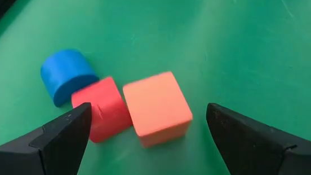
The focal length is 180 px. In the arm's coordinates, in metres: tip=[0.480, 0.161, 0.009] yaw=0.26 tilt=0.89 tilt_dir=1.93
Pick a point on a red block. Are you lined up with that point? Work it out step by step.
Red block: at (100, 109)
Where the gripper would land if it went straight down: (149, 115)
Error right in the image ~ -0.027 m
Error up in the image ~ 0.001 m
Image right, in the arm's axes = (cos(yaw), sin(yaw)) = (cos(0.26), sin(0.26)) = (0.966, 0.257)
Image up, in the arm's axes = (-sin(yaw), cos(yaw)) = (-0.257, 0.966)
Move = error right * image right + error up * image up = -0.027 * (0.966, 0.257) + 0.001 * (-0.257, 0.966) = (-0.026, -0.006) m
Target = tip + move = (0.480, 0.161) + (-0.026, -0.006) = (0.454, 0.155) m
Distance to move = sqrt((-0.026)**2 + (-0.006)**2) = 0.027 m
Lined up (within 0.02 m)? 0.027 >= 0.02, so no
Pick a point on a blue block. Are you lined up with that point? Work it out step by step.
Blue block: at (66, 76)
Where the gripper would land if it went straight down: (149, 115)
Error right in the image ~ -0.052 m
Error up in the image ~ 0.025 m
Image right, in the arm's axes = (cos(yaw), sin(yaw)) = (cos(0.26), sin(0.26)) = (0.966, 0.257)
Image up, in the arm's axes = (-sin(yaw), cos(yaw)) = (-0.257, 0.966)
Move = error right * image right + error up * image up = -0.052 * (0.966, 0.257) + 0.025 * (-0.257, 0.966) = (-0.057, 0.011) m
Target = tip + move = (0.480, 0.161) + (-0.057, 0.011) = (0.423, 0.172) m
Distance to move = sqrt((-0.057)**2 + 0.011**2) = 0.058 m
Lined up (within 0.02 m)? 0.058 >= 0.02, so no
